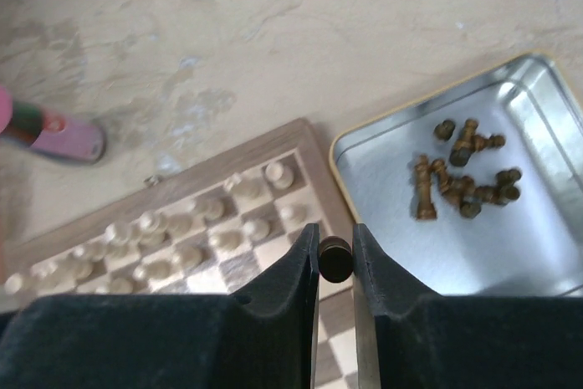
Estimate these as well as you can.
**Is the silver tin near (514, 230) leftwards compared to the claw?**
No.

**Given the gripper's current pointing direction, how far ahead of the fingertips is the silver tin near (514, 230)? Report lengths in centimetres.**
8.1 centimetres.

